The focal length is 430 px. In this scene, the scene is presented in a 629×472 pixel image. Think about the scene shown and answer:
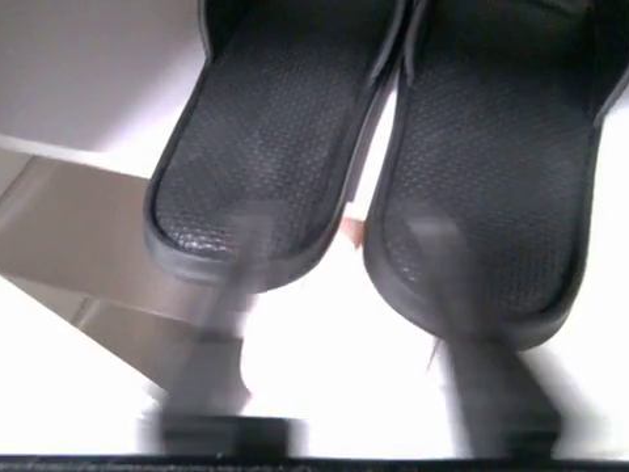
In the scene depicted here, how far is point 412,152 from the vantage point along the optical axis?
0.175 m

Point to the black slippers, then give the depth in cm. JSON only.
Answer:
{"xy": [270, 144], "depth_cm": 17.6}

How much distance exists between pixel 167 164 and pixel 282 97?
0.057 m

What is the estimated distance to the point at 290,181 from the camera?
16.8cm

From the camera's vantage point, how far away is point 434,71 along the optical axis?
0.644 feet

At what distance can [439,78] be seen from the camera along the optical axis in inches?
7.70

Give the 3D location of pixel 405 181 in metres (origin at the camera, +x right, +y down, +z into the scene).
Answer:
(0.035, -0.021, 0.168)

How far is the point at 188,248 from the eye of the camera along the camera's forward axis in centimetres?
15.5

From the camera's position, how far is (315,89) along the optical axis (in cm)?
18.7

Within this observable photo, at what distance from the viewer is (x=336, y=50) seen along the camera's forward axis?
19.6cm

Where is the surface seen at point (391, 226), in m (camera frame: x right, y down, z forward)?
(0.028, -0.004, 0.160)

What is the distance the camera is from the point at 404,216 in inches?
6.39
